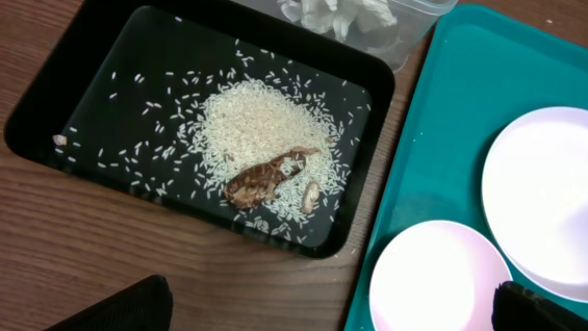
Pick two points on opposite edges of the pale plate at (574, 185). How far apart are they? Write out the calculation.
True size ≈ 19.4 cm
Opposite edges: (573, 108), (573, 300)
Size in the image = 300 - 108 = 192 px
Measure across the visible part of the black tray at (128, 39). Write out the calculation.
True size ≈ 26.9 cm
Opposite edges: (52, 53), (369, 164)
Size in the image = sqrt((369 - 52)^2 + (164 - 53)^2) = 336 px
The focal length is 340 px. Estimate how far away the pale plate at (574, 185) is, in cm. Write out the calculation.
Depth = focal length * true size / size in the image = 340 * 19.4 / 192 = 34.4 cm
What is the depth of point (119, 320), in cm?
7.3
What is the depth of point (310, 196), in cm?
30.4
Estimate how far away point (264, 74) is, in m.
0.324
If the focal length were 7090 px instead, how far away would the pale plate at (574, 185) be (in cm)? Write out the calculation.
Depth = focal length * true size / size in the image = 7090 * 19.4 / 192 = 716.4 cm
